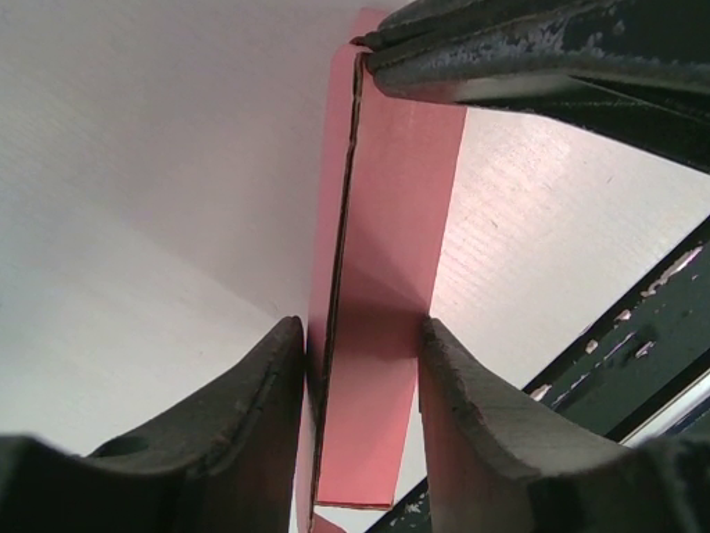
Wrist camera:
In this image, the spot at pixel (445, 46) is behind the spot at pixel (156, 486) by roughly 0.04 m.
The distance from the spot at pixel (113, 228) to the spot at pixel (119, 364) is 0.06 m.
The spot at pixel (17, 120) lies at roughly 0.21 m from the camera.
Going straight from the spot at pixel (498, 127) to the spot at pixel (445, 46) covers 0.12 m.
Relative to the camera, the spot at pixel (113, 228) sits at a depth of 0.22 m.
